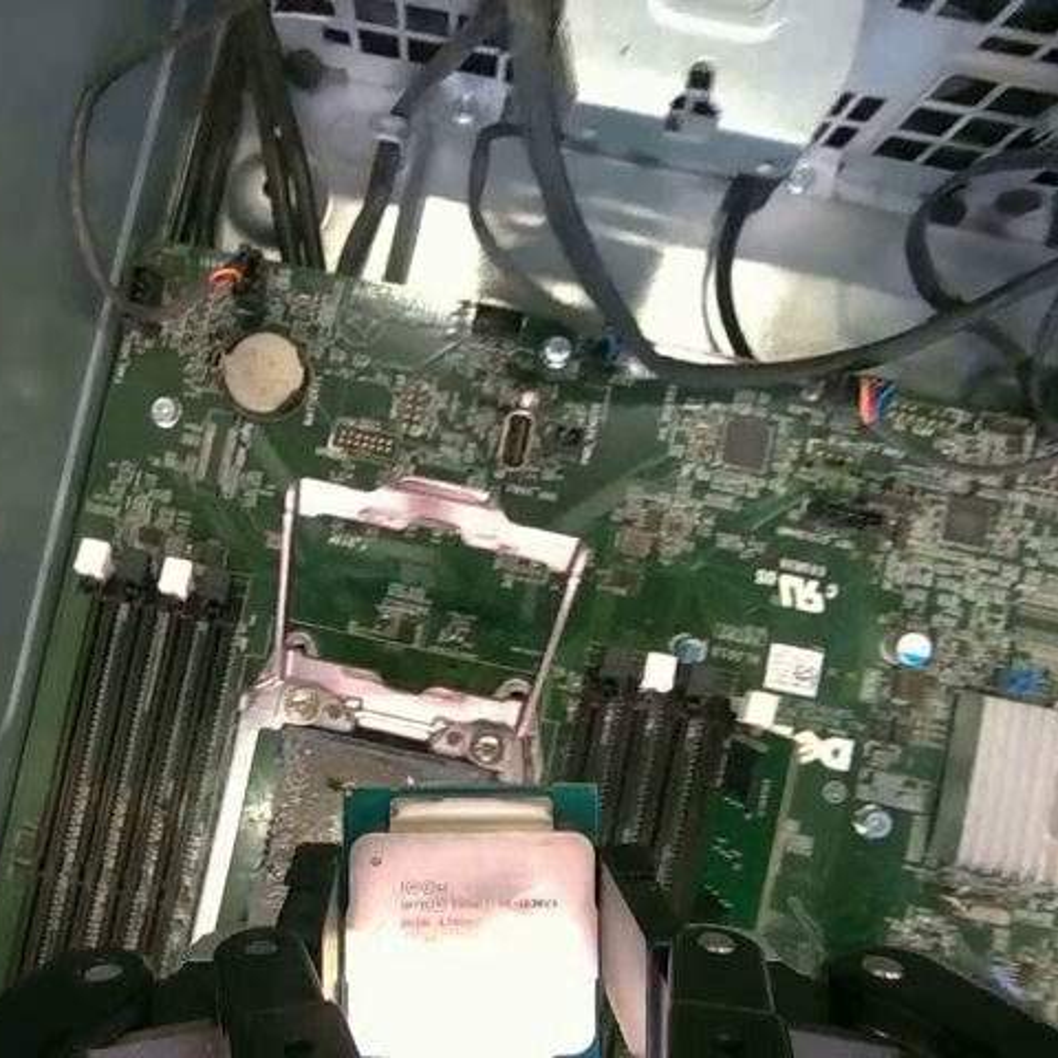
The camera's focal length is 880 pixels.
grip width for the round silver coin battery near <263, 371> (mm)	21
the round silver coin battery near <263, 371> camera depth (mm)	218
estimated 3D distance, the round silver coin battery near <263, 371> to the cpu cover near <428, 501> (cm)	5.2
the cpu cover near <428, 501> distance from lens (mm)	220
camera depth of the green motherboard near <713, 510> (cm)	22.0
